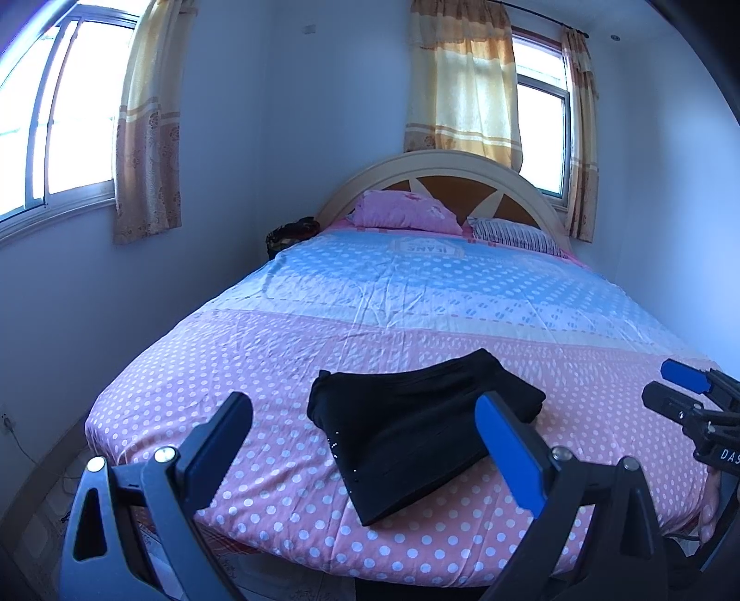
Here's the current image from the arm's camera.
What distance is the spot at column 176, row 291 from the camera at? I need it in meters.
1.288 meters
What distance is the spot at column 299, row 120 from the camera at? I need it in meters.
1.799 meters
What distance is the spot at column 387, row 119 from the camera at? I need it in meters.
1.713 meters
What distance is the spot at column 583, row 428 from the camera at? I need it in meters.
0.280 meters
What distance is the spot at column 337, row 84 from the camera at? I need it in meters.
1.632 meters
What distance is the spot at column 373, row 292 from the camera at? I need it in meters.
0.662 meters
